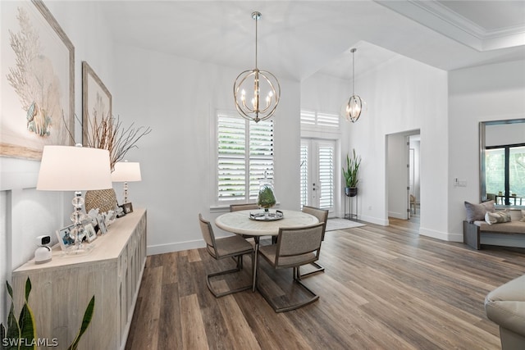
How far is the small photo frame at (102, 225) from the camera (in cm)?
177.4
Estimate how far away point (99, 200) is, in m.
2.039
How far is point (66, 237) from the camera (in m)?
1.377
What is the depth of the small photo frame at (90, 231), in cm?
154.4
